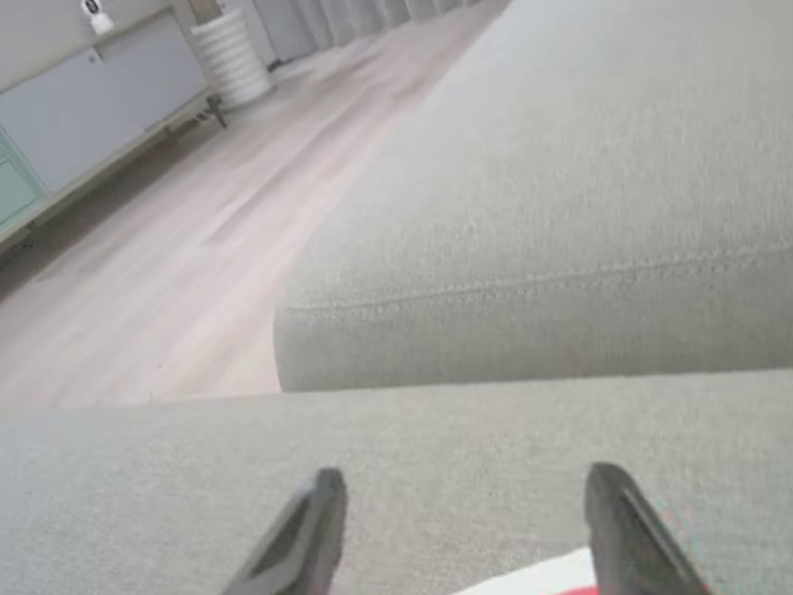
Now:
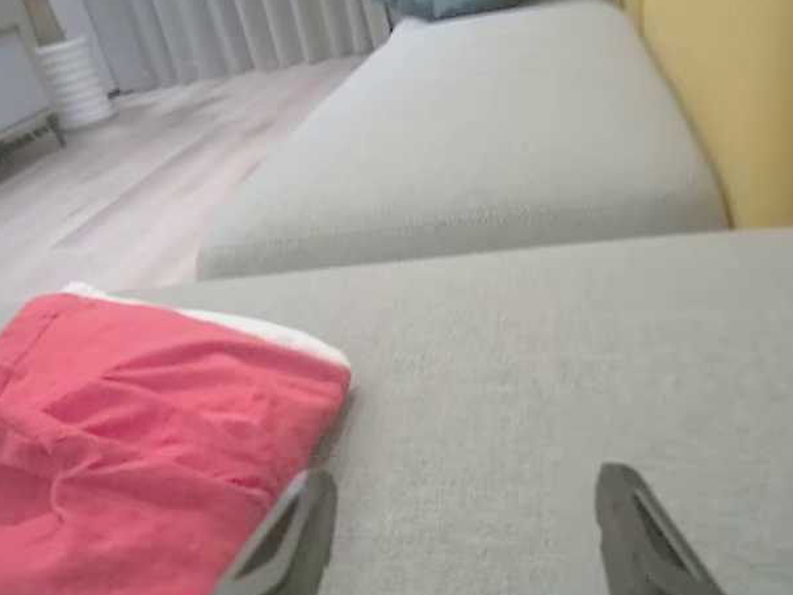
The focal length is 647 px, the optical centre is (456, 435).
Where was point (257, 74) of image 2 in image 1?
[412, 24]
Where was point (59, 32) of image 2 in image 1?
[216, 6]
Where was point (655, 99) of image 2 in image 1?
out of view
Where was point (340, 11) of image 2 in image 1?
out of view
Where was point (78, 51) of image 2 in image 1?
[234, 25]
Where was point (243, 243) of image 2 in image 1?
[325, 306]
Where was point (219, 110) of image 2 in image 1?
[372, 71]
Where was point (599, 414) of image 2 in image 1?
out of view
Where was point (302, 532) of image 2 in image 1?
on the gripper
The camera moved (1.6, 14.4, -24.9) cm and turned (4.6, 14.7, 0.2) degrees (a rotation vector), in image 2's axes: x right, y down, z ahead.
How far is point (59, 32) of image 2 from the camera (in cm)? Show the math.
Same point in image 1: (216, 6)
Lens distortion: too large to triangulate
Depth by eye ≈ 291.1 cm
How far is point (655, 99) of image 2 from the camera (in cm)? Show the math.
Same point in image 1: out of view, so can't triangulate
Depth by eye ≈ 78.8 cm
